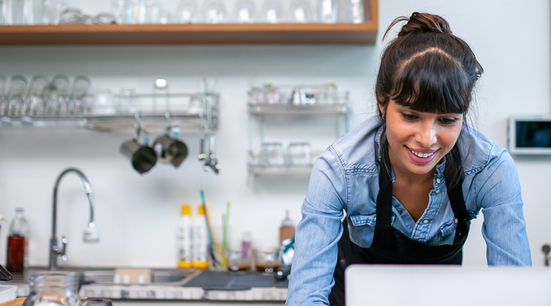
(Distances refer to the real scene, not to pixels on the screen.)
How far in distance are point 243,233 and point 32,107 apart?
0.99 meters

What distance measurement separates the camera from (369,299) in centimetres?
84

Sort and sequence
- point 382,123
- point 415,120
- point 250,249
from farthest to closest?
point 250,249
point 382,123
point 415,120

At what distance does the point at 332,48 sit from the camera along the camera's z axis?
2552 millimetres

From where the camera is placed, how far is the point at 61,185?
8.74 feet

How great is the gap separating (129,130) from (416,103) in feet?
5.65

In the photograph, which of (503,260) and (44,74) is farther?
(44,74)

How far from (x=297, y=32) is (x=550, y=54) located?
3.51 ft

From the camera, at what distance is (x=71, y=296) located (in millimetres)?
943

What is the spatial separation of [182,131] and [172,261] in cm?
55

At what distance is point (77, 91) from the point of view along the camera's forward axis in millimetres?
2611

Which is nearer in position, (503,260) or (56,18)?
(503,260)

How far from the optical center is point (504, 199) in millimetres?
1312

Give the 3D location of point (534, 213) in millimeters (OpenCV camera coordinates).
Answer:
(1086, 252, 2460)

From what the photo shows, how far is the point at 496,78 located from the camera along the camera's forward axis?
2492 mm

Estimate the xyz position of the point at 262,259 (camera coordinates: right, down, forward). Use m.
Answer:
(-0.05, 0.44, 2.47)

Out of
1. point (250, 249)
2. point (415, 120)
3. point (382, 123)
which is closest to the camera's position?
point (415, 120)

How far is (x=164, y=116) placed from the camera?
2.43 m

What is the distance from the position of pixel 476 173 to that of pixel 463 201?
95mm

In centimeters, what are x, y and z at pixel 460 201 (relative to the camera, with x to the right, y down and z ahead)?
(45, 12, 143)

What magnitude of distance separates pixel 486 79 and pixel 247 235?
1195 millimetres

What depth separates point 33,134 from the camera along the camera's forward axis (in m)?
2.69

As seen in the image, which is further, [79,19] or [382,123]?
[79,19]
